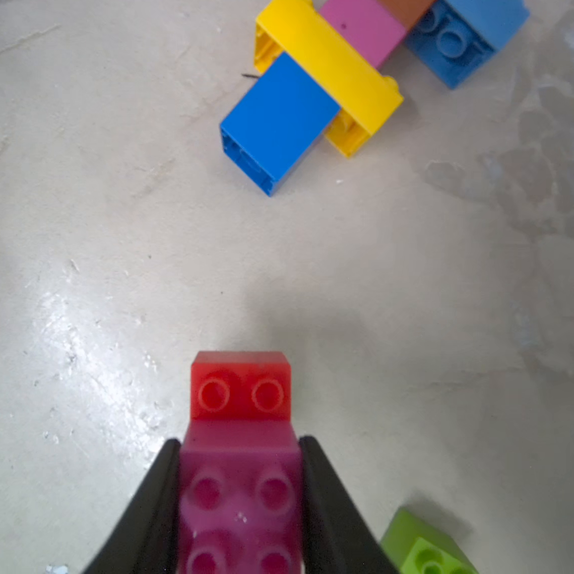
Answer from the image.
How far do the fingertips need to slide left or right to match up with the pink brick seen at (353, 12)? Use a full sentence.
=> The side offset from the fingertips to the pink brick seen at (353, 12) works out to 43mm to the right.
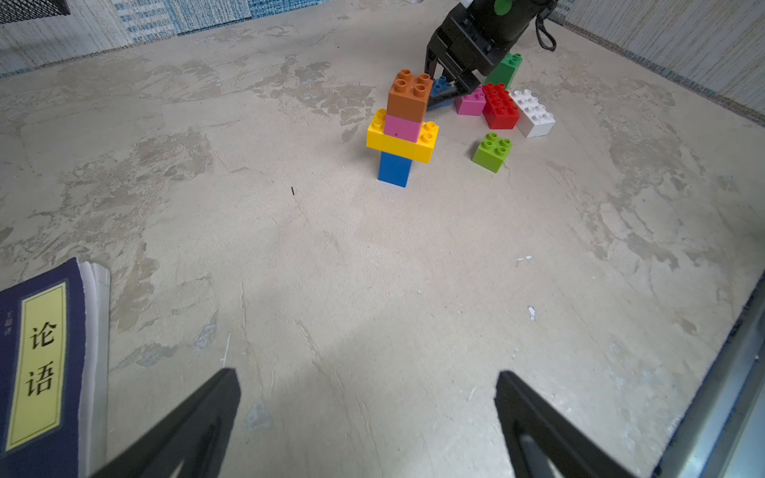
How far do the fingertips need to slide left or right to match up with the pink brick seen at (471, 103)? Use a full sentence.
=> The side offset from the fingertips to the pink brick seen at (471, 103) works out to 131mm to the right.
